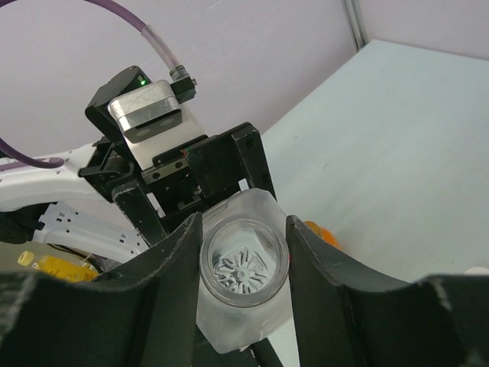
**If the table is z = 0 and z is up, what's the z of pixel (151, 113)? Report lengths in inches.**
17.1 inches.

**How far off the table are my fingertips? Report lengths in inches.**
15.7 inches.

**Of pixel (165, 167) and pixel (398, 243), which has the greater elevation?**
Pixel (165, 167).

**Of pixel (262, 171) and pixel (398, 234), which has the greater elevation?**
Pixel (262, 171).

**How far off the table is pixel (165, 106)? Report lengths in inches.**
17.0 inches.

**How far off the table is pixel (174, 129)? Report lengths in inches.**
15.9 inches.

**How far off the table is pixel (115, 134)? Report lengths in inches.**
15.9 inches.

